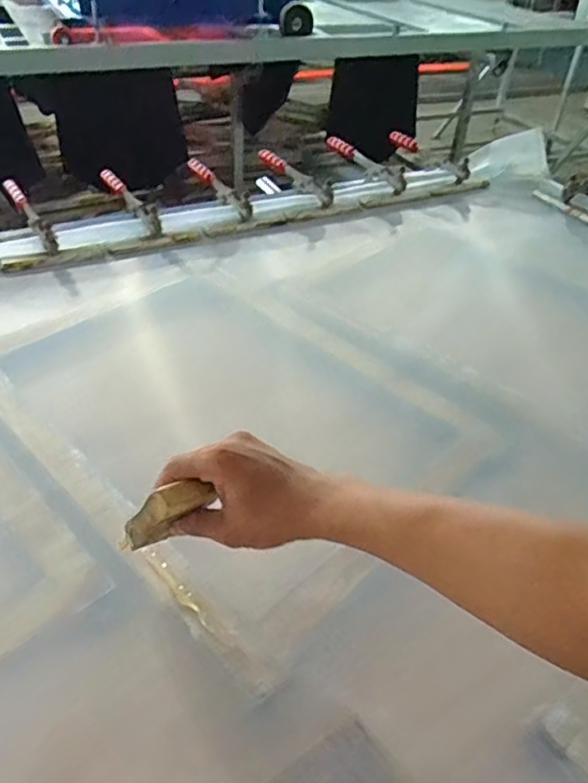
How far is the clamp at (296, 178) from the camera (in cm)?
109.7
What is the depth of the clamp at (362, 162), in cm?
116.2
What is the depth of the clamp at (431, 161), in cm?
121.2
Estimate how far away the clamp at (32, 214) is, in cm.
91.4
